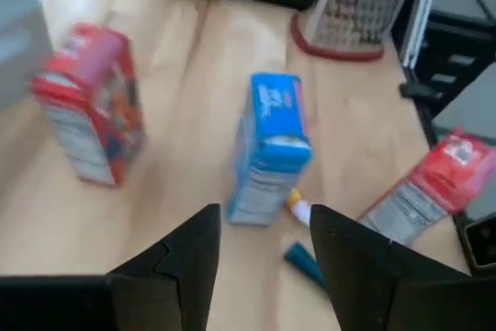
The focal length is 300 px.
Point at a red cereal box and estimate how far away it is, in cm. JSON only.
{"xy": [84, 85], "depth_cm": 19.3}
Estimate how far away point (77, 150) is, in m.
0.235
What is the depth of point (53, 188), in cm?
28.0
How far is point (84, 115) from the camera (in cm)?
20.0
